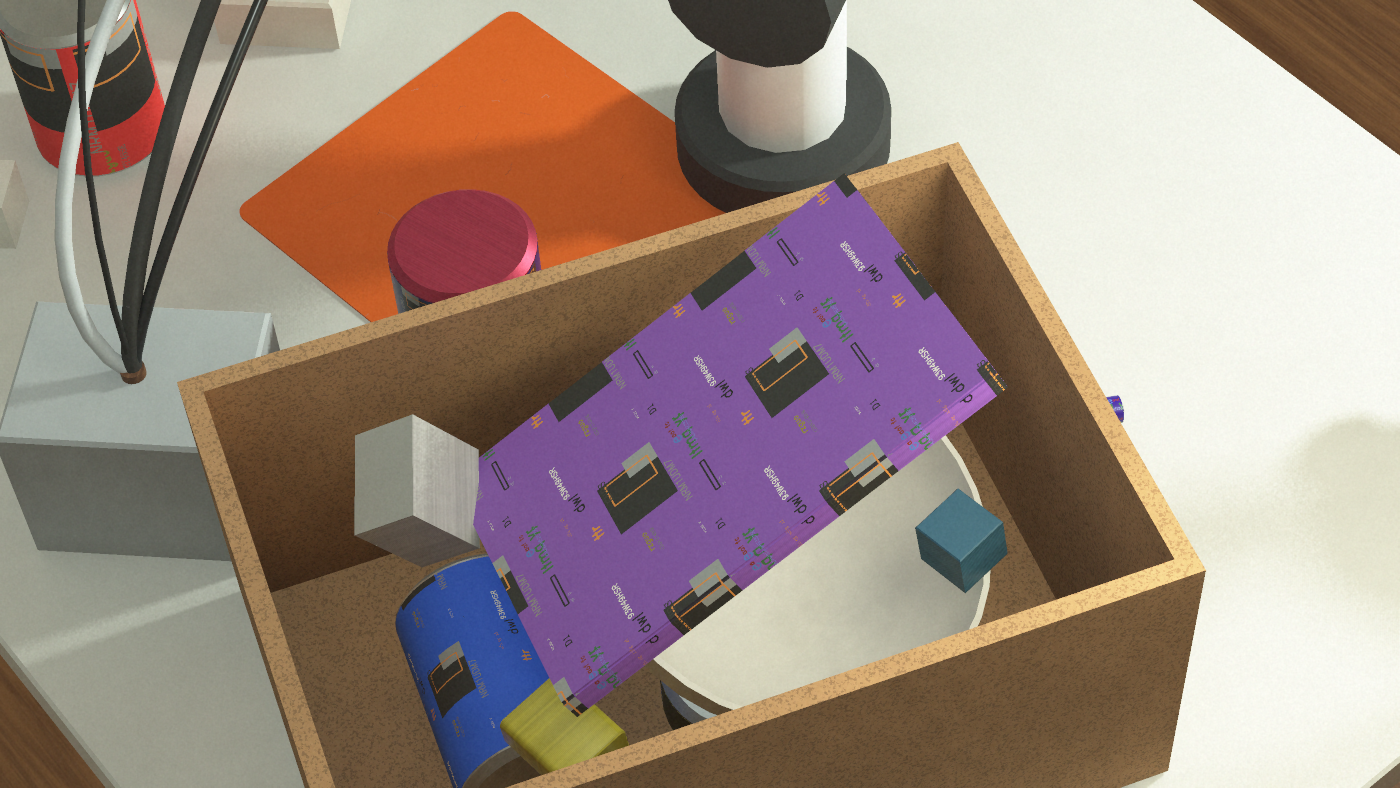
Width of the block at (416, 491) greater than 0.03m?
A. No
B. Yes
B

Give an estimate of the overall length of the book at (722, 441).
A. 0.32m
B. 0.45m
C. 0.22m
C

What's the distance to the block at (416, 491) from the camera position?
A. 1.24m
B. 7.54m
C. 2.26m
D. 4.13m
A

